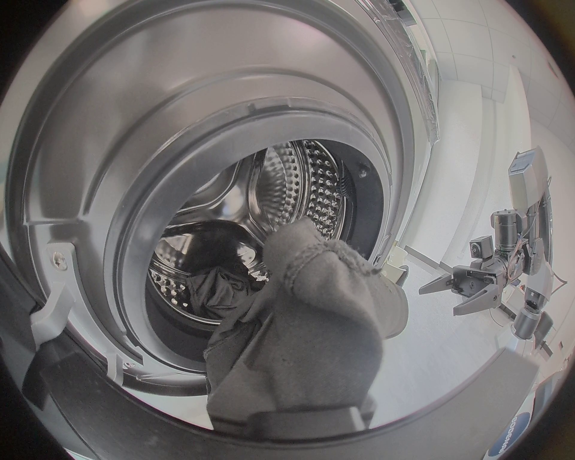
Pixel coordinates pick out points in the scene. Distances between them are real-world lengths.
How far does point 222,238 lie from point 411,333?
1.009 metres

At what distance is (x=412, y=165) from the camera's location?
182mm

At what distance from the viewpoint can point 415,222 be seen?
1706 millimetres

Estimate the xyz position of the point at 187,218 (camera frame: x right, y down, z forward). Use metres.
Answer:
(-0.225, -0.028, 0.313)

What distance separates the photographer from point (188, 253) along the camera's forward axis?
0.355m

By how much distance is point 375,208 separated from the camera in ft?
0.625

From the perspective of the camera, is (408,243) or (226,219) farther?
(408,243)

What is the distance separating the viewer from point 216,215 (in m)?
0.342

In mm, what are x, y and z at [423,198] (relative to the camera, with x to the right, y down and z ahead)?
(1754, -410, 1574)

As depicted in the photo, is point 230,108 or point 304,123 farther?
point 304,123

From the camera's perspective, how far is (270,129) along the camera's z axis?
0.211 feet

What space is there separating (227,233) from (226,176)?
0.488 feet

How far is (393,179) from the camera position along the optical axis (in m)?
0.180

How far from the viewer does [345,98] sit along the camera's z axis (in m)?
0.085

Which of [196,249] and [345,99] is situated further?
[196,249]

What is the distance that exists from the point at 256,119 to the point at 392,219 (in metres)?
0.261

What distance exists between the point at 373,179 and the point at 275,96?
135mm
